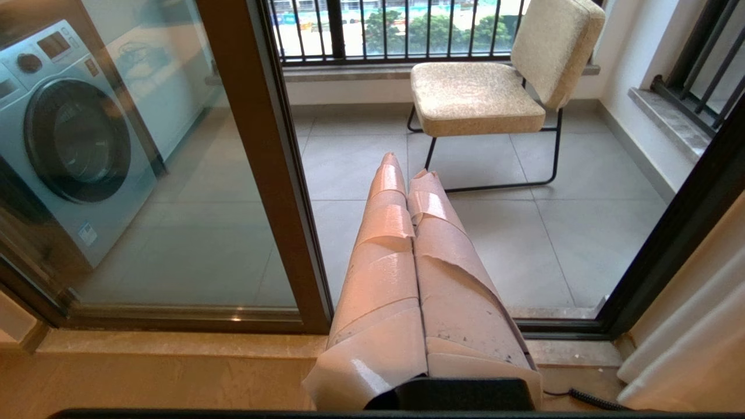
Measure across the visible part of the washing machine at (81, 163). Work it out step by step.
Real size ~ 47.3 cm
Edges: (10, 46), (123, 231)
Size in pixels = sqrt((123 - 10)**2 + (231 - 46)**2) = 217 px
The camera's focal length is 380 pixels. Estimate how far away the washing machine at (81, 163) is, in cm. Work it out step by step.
Distance = focal length * real size / size in pixels = 380 * 47.3 / 217 = 82.8 cm
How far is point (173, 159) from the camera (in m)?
0.840
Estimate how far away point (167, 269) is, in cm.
112.2
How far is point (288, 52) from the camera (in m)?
2.315
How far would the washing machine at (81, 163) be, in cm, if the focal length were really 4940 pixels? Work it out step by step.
Distance = focal length * real size / size in pixels = 4940 * 47.3 / 217 = 1076.8 cm
